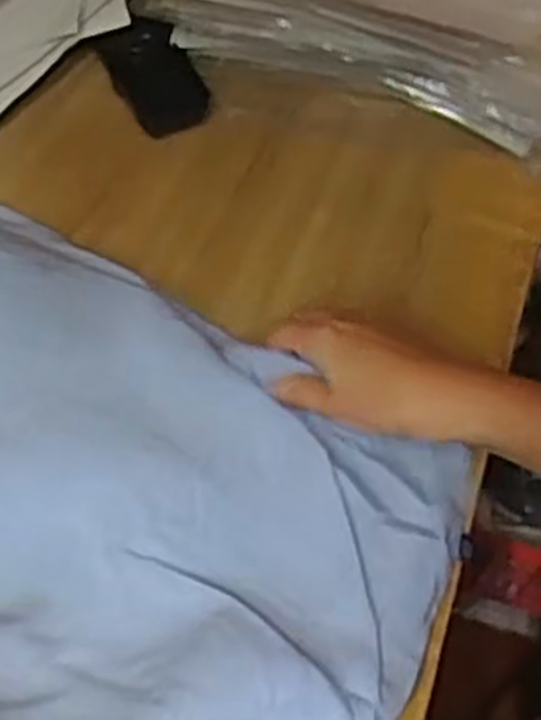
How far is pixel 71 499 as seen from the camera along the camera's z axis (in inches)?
18.99

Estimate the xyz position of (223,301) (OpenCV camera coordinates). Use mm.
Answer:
(-28, -35, 589)

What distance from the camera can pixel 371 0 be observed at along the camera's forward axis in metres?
0.644

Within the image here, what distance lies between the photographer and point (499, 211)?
640 mm

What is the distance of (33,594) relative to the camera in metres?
0.462

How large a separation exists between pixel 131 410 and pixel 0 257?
127 millimetres

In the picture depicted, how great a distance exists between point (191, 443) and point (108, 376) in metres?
0.058

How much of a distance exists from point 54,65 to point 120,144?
7.4 centimetres

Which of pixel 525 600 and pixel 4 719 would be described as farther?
pixel 525 600

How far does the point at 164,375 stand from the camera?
51.5 cm

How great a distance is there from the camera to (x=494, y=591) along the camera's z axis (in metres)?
1.058

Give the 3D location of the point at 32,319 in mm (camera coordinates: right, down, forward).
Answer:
(-129, -22, 531)

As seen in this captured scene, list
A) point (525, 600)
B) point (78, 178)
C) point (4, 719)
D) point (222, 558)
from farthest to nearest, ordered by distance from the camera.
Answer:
1. point (525, 600)
2. point (78, 178)
3. point (222, 558)
4. point (4, 719)

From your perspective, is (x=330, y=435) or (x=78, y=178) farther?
(x=78, y=178)

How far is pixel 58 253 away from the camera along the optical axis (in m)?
0.568

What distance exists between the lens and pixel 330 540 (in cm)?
48.1

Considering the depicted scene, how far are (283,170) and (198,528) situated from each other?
0.893 feet

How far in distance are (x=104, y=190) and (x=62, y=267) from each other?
9.0 centimetres

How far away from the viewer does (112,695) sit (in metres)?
0.429

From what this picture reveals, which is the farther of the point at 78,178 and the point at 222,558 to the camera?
the point at 78,178

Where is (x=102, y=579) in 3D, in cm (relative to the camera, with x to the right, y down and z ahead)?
(-7.8, 10.1, 46.7)

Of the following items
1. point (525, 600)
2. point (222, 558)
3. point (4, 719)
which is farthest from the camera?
point (525, 600)

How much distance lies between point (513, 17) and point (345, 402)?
1.061ft
